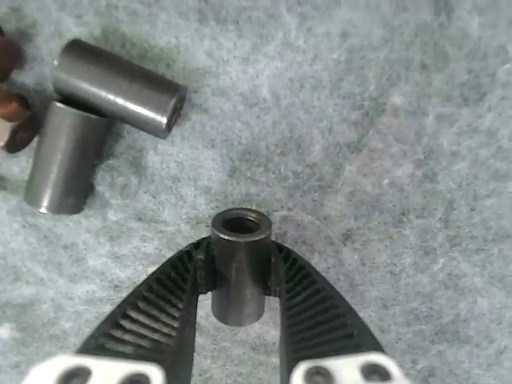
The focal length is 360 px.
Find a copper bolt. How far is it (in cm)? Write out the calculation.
Location: (18, 122)
Opposite edges: (19, 94), (19, 150)
Apparent span = 150 - 94 = 56 px
Real span ≈ 1.8 cm
Distance = focal length × real span / apparent span = 360 × 1.8 / 56 = 11.6 cm
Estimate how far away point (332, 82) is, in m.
0.12
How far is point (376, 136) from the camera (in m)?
0.12
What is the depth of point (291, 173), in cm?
12.7
